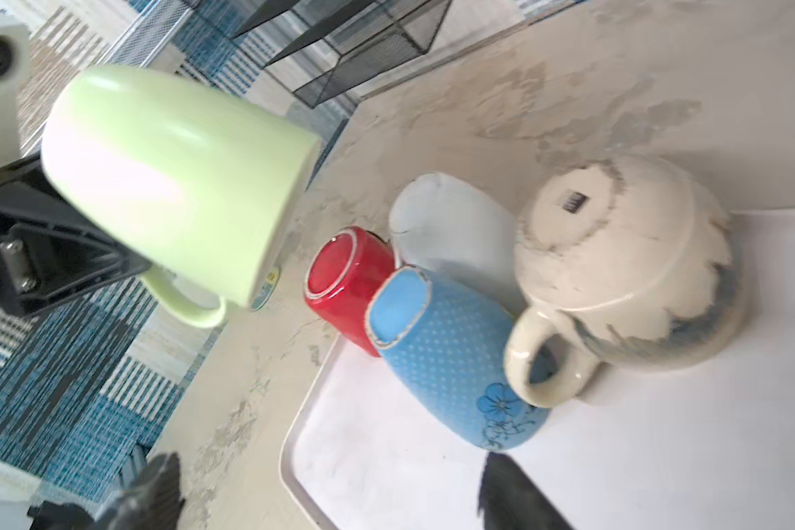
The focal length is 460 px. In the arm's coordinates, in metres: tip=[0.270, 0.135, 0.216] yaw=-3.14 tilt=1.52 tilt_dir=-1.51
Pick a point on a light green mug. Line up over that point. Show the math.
Light green mug: at (184, 169)
Going straight down, the gripper lands: below the image
Offset right in the image ≈ -0.032 m
Offset up in the image ≈ 0.109 m
Image right, in the arm's axes = (cos(yaw), sin(yaw)) = (cos(-3.14), sin(-3.14)) = (-1.000, -0.002)
Image up, in the arm's axes = (-sin(yaw), cos(yaw)) = (0.002, -1.000)
Move = offset right × image right + offset up × image up = -0.032 × (-1.000, -0.002) + 0.109 × (0.002, -1.000) = (0.032, -0.109) m
Goal = tip + move = (0.270, 0.135) + (0.032, -0.109) = (0.302, 0.026) m
Length of the move = √(0.032² + (-0.109)²) = 0.114 m
Lined up already (within 0.02 m)? 0.114 ≥ 0.02, so no
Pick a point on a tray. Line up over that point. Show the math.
Tray: at (731, 475)
Going straight down, the gripper lands: below the image
Offset right in the image ≈ 0.045 m
Offset up in the image ≈ 0.068 m
Image right, in the arm's axes = (cos(yaw), sin(yaw)) = (cos(-3.14), sin(-3.14)) = (-1.000, -0.002)
Image up, in the arm's axes = (-sin(yaw), cos(yaw)) = (0.002, -1.000)
Move = offset right × image right + offset up × image up = 0.045 × (-1.000, -0.002) + 0.068 × (0.002, -1.000) = (-0.045, -0.068) m
Goal = tip + move = (0.270, 0.135) + (-0.045, -0.068) = (0.225, 0.067) m
Length of the move = √((-0.045)² + (-0.068)²) = 0.082 m
Lined up already (within 0.02 m)? 0.082 ≥ 0.02, so no
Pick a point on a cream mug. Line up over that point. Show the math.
Cream mug: at (625, 252)
Going straight down, the gripper lands: below the image
Offset right in the image ≈ 0.069 m
Offset up in the image ≈ 0.120 m
Image right, in the arm's axes = (cos(yaw), sin(yaw)) = (cos(-3.14), sin(-3.14)) = (-1.000, -0.002)
Image up, in the arm's axes = (-sin(yaw), cos(yaw)) = (0.002, -1.000)
Move = offset right × image right + offset up × image up = 0.069 × (-1.000, -0.002) + 0.120 × (0.002, -1.000) = (-0.069, -0.120) m
Goal = tip + move = (0.270, 0.135) + (-0.069, -0.120) = (0.201, 0.015) m
Length of the move = √((-0.069)² + (-0.120)²) = 0.138 m
Lined up already (within 0.02 m)? 0.138 ≥ 0.02, so no
